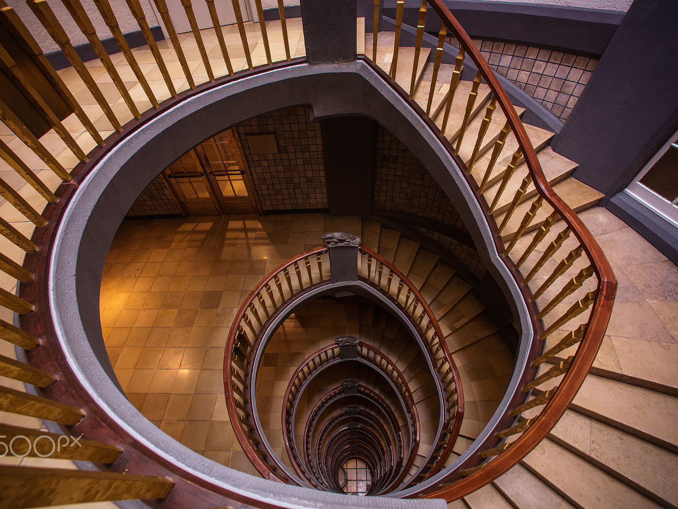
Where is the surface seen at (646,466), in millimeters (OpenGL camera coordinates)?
(1957, -1346, -2003)

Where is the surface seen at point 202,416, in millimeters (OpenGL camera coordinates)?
(-1755, -2091, -4165)

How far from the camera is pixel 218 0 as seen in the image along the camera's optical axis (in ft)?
15.0

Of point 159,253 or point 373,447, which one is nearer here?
point 159,253

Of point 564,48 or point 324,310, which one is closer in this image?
point 564,48

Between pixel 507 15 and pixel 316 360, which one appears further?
pixel 316 360

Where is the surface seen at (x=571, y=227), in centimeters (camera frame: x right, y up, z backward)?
(153, 18, -207)

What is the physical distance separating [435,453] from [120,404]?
3701 mm

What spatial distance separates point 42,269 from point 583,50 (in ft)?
16.5

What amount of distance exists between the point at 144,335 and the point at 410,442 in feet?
16.1

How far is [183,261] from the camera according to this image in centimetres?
578

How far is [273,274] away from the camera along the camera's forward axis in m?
3.80

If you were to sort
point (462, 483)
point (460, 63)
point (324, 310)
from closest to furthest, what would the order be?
point (462, 483) → point (460, 63) → point (324, 310)

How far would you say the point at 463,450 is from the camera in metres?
4.40

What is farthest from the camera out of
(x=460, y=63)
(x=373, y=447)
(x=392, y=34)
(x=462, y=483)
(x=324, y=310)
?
(x=373, y=447)

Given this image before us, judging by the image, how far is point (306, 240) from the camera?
5859mm

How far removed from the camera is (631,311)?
2.59 meters

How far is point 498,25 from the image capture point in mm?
3794

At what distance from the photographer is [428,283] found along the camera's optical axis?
5.87 meters

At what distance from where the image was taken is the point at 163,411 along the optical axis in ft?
14.1

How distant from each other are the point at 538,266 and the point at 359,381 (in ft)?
18.9

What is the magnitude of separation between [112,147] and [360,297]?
479cm

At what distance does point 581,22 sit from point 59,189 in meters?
4.88
